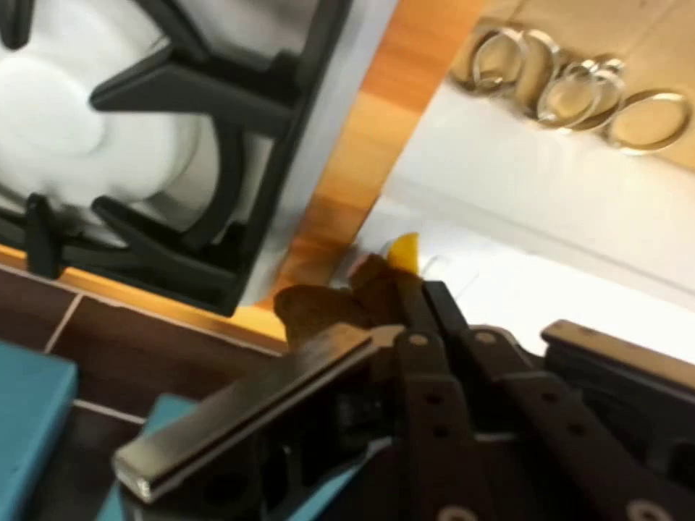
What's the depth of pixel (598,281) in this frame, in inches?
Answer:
~7.4 inches
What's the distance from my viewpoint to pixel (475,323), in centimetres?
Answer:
~21.0 centimetres
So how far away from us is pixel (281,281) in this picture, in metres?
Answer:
~0.217 metres
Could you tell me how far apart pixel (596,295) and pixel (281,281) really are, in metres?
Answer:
~0.119 metres
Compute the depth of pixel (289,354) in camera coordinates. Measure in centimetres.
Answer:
~11.9 centimetres
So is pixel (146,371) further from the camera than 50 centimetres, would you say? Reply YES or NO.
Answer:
NO
